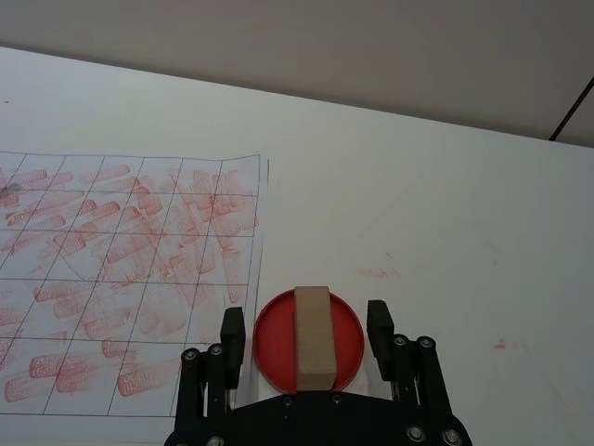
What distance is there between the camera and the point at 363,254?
25.4 centimetres

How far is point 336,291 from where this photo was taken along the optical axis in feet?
0.782

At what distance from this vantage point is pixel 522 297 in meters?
0.235

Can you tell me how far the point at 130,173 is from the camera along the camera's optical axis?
0.955 ft

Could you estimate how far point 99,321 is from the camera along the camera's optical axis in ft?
0.726

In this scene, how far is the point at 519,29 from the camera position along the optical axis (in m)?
0.264

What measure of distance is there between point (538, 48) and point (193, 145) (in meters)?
0.278

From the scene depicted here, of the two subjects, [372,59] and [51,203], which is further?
[372,59]

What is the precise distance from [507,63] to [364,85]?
11.4 centimetres

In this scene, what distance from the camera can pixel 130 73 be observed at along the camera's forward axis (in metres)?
0.365

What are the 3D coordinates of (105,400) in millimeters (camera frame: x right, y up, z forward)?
(-103, -95, 195)

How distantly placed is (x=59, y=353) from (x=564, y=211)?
1.166ft

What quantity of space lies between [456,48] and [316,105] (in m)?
0.123

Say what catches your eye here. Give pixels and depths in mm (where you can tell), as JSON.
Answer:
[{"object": "white table", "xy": [445, 214], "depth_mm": 272}, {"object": "stamp", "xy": [313, 337]}]

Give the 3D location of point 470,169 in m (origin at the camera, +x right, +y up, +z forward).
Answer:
(0.141, 0.044, 0.296)

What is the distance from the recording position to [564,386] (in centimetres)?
20.4

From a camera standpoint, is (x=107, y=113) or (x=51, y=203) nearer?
(x=51, y=203)

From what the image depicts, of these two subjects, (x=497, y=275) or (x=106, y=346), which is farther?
(x=497, y=275)
